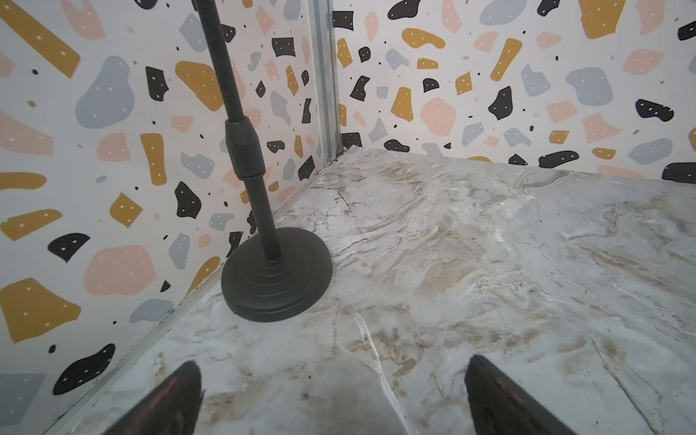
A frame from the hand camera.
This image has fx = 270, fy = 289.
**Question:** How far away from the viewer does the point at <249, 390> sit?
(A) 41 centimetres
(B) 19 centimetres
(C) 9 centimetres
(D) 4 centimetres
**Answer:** (B)

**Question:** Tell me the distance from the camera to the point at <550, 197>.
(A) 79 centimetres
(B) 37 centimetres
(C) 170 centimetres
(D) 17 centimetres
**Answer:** (B)

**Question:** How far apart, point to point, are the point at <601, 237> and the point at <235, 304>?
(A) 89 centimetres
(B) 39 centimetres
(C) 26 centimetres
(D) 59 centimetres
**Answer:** (B)

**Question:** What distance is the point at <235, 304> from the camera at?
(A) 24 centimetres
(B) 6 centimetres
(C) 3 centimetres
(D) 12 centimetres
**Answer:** (A)

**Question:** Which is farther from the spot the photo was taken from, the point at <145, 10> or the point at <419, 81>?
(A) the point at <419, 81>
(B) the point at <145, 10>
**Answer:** (A)

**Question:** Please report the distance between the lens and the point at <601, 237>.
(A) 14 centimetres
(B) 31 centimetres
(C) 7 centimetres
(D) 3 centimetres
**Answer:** (B)

